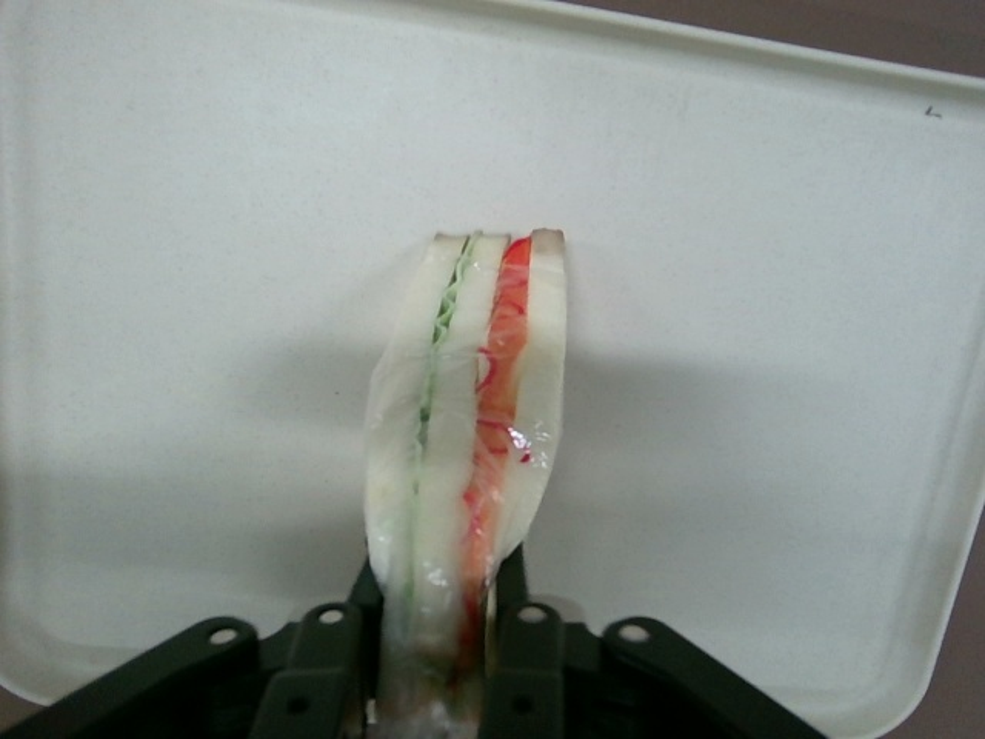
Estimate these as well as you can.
Measured left/right from the fingertips, the bare tray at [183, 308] sits 3.8 in left.
The sandwich sits 1.9 in from the gripper's fingertips.
The TCP, moving up or down in the tool frame to center on the bare tray, needs to go 2.7 in up.
Depth-wise, along the approach, the bare tray lies in front of the fingers by 2.2 in.
